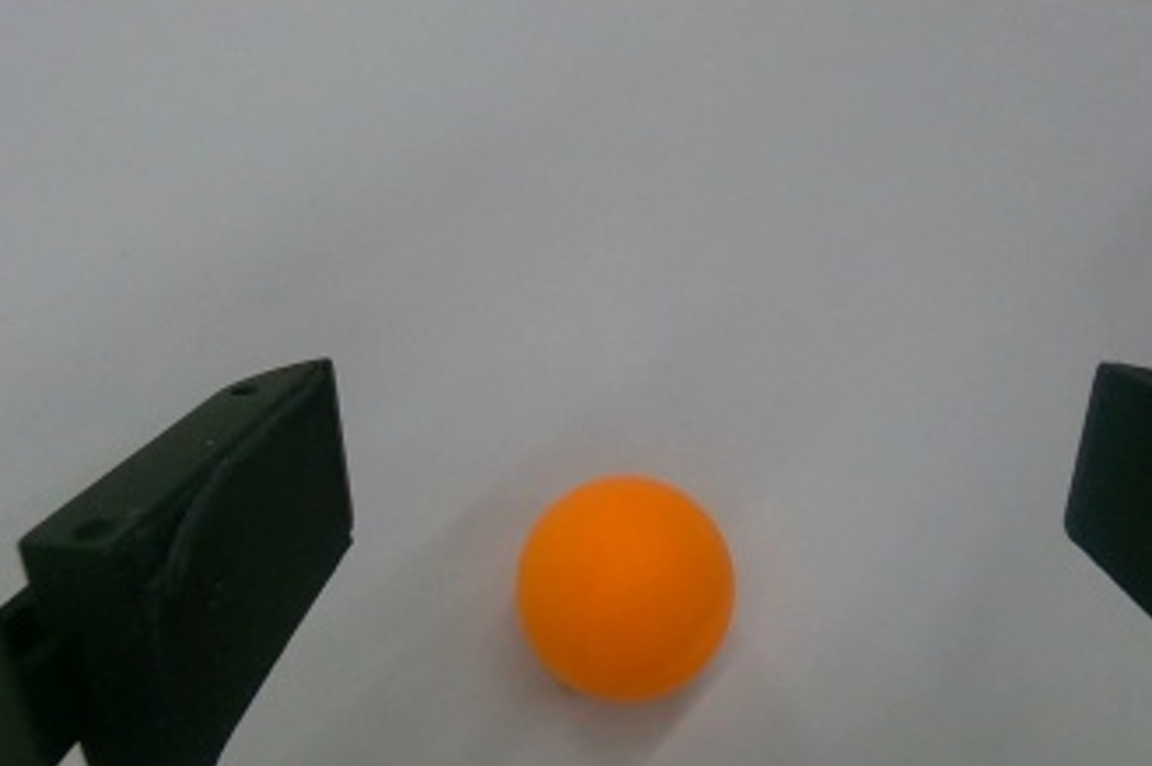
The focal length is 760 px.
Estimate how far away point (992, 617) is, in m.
0.17
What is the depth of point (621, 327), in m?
0.19
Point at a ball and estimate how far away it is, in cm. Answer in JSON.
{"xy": [628, 585], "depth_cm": 12.7}
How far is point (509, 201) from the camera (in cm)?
20.9
